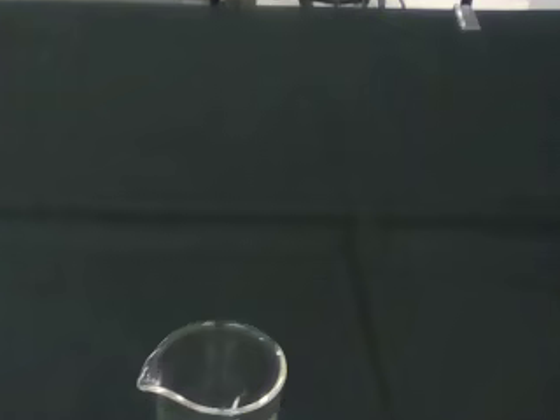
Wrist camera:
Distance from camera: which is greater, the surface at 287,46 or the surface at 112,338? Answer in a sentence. Comparing the surface at 287,46 with the surface at 112,338, the object at greater depth is the surface at 287,46.
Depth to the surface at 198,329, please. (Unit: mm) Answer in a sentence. In this image, the depth of the surface at 198,329 is roughly 571 millimetres.
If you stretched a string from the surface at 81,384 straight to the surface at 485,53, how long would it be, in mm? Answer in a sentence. The distance from the surface at 81,384 to the surface at 485,53 is 535 millimetres.
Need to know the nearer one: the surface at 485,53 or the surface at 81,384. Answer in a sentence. The surface at 485,53 and the surface at 81,384 differ in depth, and the closer of them is the surface at 81,384.
